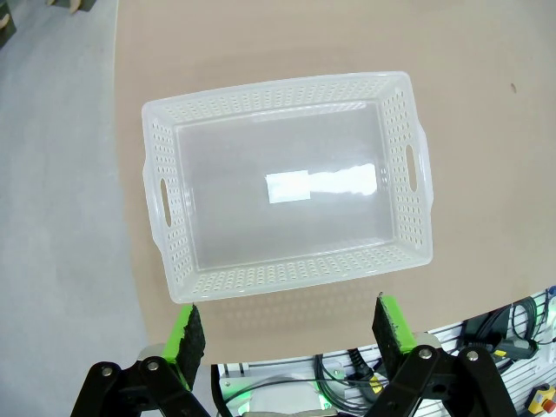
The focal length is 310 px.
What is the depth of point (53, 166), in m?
1.127
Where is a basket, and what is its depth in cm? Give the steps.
Location: (279, 89)
Opposite edges: (273, 82), (303, 286)
Span in pixels = sqrt((303 - 273)^2 + (286 - 82)^2) = 206 px
Physical span ≈ 21.3 cm
Depth = focal length * physical span / span in pixels = 310 * 21.3 / 206 = 32.1 cm
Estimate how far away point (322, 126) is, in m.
0.378
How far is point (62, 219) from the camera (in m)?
1.145
